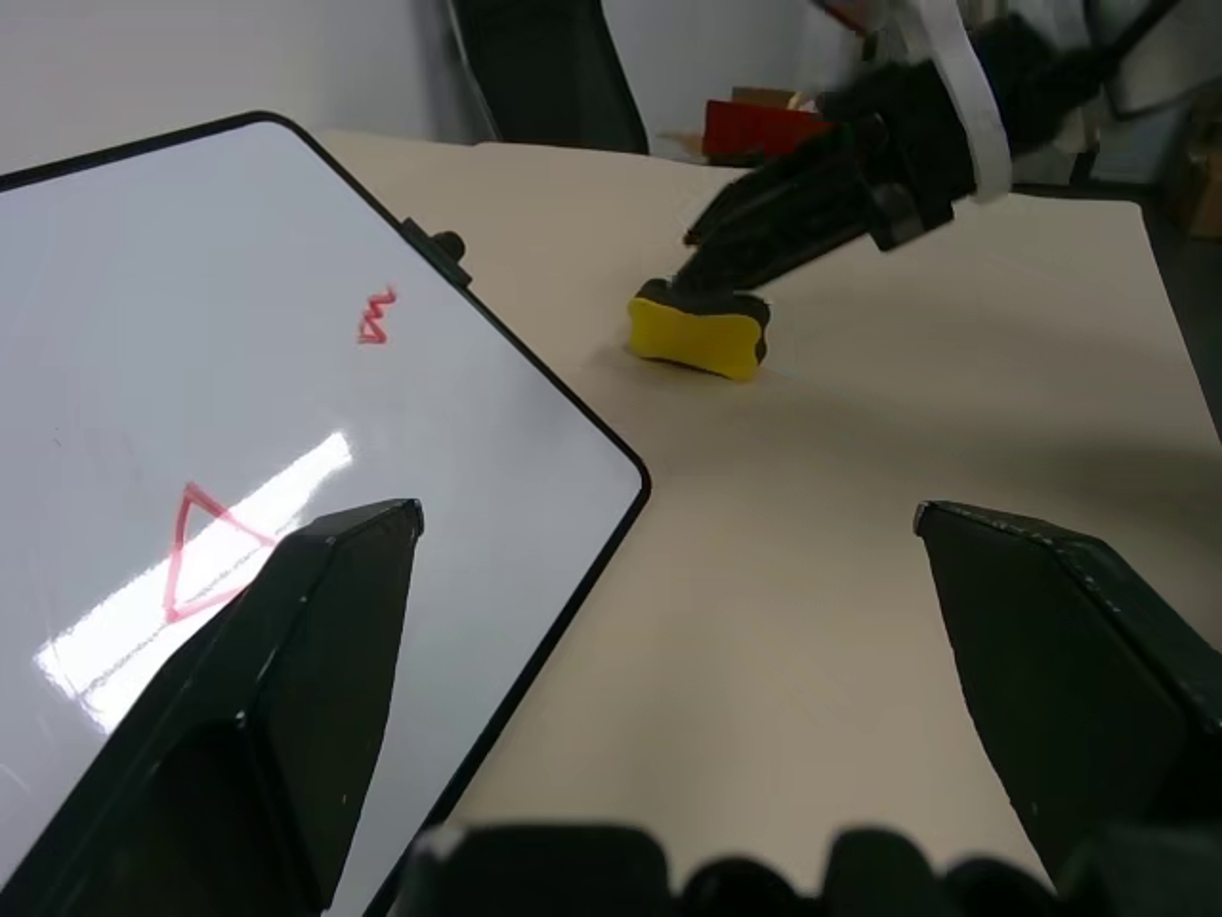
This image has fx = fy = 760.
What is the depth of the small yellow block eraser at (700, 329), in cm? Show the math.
True span ≈ 6.7 cm
Opposite edges: (629, 318), (764, 340)
Span in the image = sqrt((764 - 629)^2 + (340 - 318)^2) = 137 px
Depth = focal length * true span / span in the image = 760 * 6.7 / 137 = 37.2 cm
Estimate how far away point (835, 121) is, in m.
0.258
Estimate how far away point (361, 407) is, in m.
0.228
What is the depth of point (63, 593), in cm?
16.1
